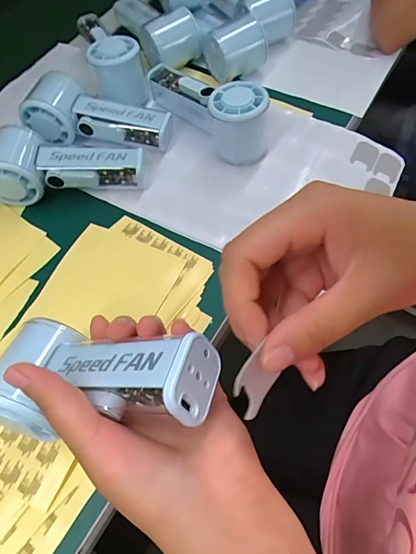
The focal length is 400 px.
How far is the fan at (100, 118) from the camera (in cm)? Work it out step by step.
Endpoints: (26, 96), (167, 149)
Physical size ~ 16.0 cm
Apparent size = sqrt((167 - 26)**2 + (149 - 96)**2) = 151 px
Distance from the camera = focal length * physical size / apparent size = 400 * 16.0 / 151 = 42.4 cm
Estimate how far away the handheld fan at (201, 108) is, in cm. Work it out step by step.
Endpoints: (147, 78), (269, 103)
Physical size ~ 13.1 cm
Apparent size = sqrt((269 - 147)**2 + (103 - 78)**2) = 125 px
Distance from the camera = focal length * physical size / apparent size = 400 * 13.1 / 125 = 41.9 cm
